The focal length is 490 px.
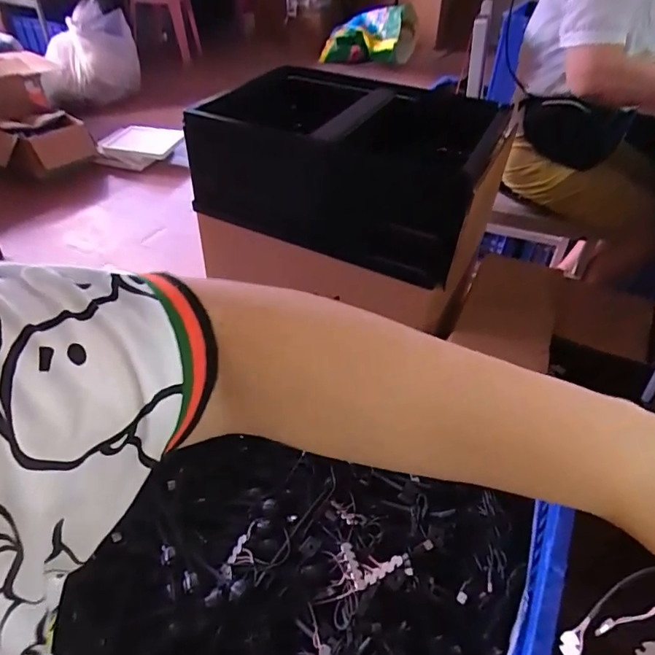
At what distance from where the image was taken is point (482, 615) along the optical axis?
0.68m

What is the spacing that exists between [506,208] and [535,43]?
38.0 centimetres

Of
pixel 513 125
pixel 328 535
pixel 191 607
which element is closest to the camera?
pixel 191 607

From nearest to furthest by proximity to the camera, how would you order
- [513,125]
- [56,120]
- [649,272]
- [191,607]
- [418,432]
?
1. [418,432]
2. [191,607]
3. [513,125]
4. [649,272]
5. [56,120]

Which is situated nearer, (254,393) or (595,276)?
(254,393)

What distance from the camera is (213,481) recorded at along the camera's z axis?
0.85 meters

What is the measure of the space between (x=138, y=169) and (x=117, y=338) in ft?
8.04

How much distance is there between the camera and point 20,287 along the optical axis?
0.655ft

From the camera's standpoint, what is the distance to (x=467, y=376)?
237mm

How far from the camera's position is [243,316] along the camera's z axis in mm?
244

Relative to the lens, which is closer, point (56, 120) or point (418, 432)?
point (418, 432)

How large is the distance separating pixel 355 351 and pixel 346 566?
558 millimetres

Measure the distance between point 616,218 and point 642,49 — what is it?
0.40 m

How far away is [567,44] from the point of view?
3.461 feet

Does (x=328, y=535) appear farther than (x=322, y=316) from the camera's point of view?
Yes

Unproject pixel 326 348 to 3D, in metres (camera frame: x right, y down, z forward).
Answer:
(-0.001, 0.010, 0.246)

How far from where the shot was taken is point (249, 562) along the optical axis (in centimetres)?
72.0

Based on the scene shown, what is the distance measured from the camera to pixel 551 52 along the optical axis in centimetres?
111.7

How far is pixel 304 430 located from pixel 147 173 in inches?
91.14

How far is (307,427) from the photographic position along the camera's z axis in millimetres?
253

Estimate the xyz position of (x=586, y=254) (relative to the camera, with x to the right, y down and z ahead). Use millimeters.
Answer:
(693, -194, 1318)

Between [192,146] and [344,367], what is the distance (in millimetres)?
958

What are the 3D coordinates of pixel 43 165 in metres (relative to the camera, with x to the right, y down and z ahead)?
(-1.283, -0.729, 2.226)
